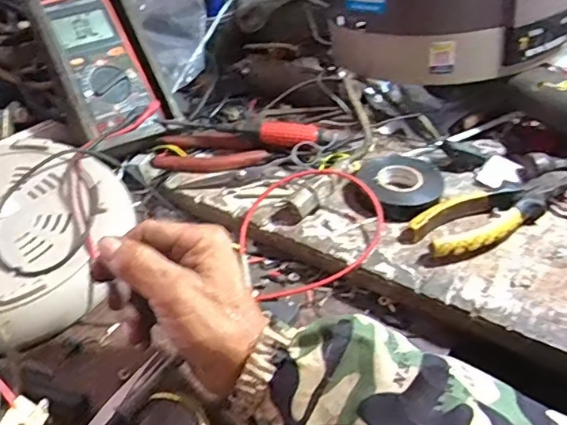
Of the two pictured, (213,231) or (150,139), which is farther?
(150,139)

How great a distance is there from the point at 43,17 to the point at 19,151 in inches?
5.74

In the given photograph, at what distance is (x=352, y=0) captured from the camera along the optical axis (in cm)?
55.2

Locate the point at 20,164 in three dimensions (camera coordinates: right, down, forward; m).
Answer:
(-0.252, -0.046, 0.505)

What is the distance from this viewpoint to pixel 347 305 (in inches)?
18.16

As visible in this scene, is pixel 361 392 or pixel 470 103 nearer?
pixel 361 392

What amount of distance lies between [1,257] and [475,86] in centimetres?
46.3

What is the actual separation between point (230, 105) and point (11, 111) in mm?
247

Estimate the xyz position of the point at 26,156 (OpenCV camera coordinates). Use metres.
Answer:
(-0.248, -0.054, 0.510)

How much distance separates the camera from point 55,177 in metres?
0.492

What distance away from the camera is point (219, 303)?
324 mm

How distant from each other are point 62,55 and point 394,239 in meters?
0.371

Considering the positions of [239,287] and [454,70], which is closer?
[239,287]

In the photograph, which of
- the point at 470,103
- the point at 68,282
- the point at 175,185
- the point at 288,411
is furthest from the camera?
the point at 470,103

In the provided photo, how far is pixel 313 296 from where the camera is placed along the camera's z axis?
0.467m

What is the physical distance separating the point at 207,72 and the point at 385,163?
26.5 centimetres

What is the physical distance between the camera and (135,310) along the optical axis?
35.1cm

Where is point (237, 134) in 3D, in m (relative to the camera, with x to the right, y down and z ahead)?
(-0.046, -0.078, 0.555)

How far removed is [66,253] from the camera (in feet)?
1.426

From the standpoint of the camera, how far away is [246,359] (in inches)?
12.40

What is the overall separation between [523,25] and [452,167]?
0.142m

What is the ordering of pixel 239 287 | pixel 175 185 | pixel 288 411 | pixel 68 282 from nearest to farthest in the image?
pixel 288 411
pixel 239 287
pixel 68 282
pixel 175 185

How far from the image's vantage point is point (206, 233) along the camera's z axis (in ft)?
1.126
